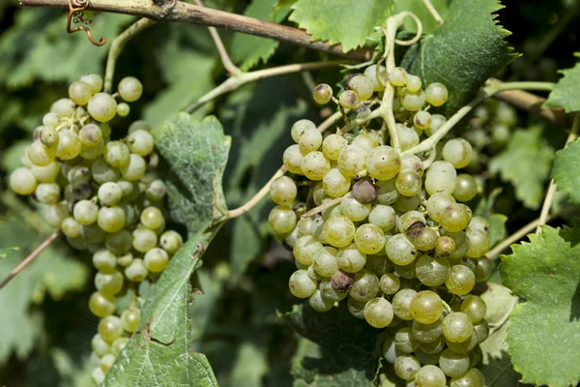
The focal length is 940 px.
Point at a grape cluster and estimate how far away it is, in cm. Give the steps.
Pixel: (391, 228)
Edge pixels: (327, 86), (451, 385)
Size in pixels = √((451 − 327)² + (385 − 86)²) = 324 px
True size ≈ 12.5 cm
Depth = focal length × true size ÷ size in pixels = 940 × 12.5 ÷ 324 = 36.3 cm
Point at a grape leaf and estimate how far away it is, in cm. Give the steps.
Pixel: (194, 169)
Edge pixels: (188, 114), (198, 231)
Size in pixels = √((198 − 188)² + (231 − 114)²) = 117 px
True size ≈ 5.5 cm
Depth = focal length × true size ÷ size in pixels = 940 × 5.5 ÷ 117 = 44.2 cm
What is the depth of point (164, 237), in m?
0.435
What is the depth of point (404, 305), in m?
0.355
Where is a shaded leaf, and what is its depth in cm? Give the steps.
Pixel: (525, 164)
Edge pixels: (525, 130), (528, 207)
Size in pixels = √((528 − 525)² + (207 − 130)²) = 77 px
True size ≈ 4.0 cm
Depth = focal length × true size ÷ size in pixels = 940 × 4.0 ÷ 77 = 48.8 cm
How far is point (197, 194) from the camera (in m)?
0.443
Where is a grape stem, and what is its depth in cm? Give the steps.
Pixel: (275, 176)
Edge pixels: (233, 218), (339, 111)
Size in pixels = √((339 − 233)² + (218 − 111)²) = 151 px
True size ≈ 6.5 cm
Depth = focal length × true size ÷ size in pixels = 940 × 6.5 ÷ 151 = 40.5 cm
